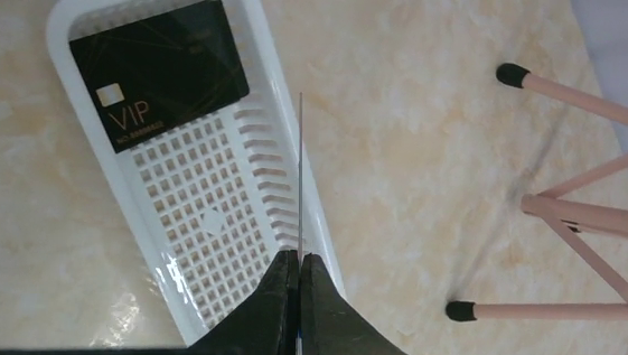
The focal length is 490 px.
Based on this photo, what's the distance between pixel (x=236, y=175) and pixel (x=521, y=293), in centimeters? Roughly is fine.
Close to 41 centimeters.
Could you work out the distance between pixel (x=589, y=81) and pixel (x=170, y=40), in centimeters? Roughly is fine.
Around 53 centimeters, point to point.
How much distance separates the camera from pixel (x=170, y=40), in centimeters? Roughly is fine.
About 25 centimeters from the camera.
What distance is pixel (x=185, y=207) from the camera at, in centimeters? Roughly is fine.
That's 28 centimeters.
Pixel (x=236, y=175) closer than pixel (x=521, y=293)? Reply YES or NO.
YES
